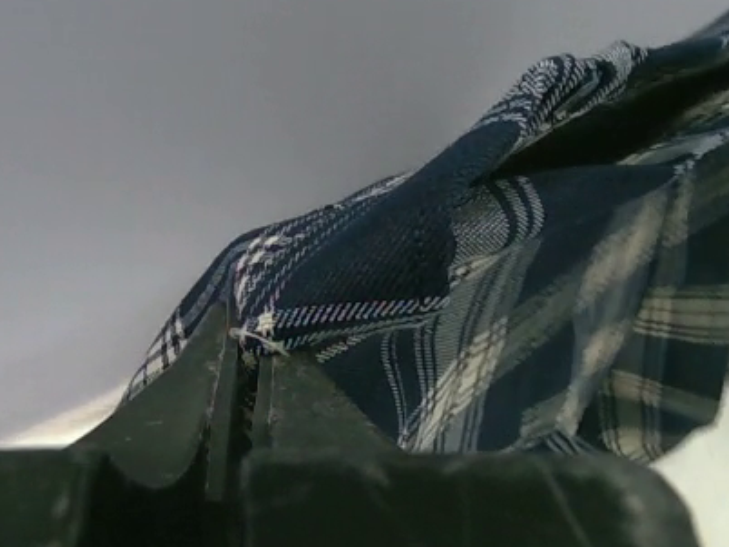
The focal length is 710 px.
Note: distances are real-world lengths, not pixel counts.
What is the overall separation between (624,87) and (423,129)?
33.7cm

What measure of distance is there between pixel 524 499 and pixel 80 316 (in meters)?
0.441

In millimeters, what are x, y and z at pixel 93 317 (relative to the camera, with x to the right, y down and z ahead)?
(-175, 29, 442)

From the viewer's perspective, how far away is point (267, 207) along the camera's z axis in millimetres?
467

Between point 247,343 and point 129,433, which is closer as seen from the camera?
point 129,433

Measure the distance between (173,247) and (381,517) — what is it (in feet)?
1.397

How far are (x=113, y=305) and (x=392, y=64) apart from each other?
0.765 ft

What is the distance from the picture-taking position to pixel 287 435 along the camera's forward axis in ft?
0.267

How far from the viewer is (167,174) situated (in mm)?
391

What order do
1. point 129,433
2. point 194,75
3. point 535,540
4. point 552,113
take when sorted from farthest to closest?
point 194,75
point 552,113
point 129,433
point 535,540

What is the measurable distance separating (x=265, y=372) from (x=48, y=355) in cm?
38.8

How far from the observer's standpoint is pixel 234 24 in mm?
342

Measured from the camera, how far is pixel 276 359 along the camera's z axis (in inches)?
4.33

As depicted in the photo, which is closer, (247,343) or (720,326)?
(247,343)

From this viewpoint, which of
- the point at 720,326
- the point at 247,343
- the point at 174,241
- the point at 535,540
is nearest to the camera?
the point at 535,540

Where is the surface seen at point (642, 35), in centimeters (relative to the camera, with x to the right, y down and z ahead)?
(21.3, -18.4, 56.3)

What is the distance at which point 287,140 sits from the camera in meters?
0.430

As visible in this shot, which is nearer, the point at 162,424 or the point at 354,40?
the point at 162,424

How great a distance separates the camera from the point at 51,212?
361mm

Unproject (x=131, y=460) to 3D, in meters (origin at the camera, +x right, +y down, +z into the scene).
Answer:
(-0.024, 0.019, 0.071)

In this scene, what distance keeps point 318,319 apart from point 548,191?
0.247 ft

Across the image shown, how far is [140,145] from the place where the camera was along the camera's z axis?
14.32 inches

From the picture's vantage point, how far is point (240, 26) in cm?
34.6
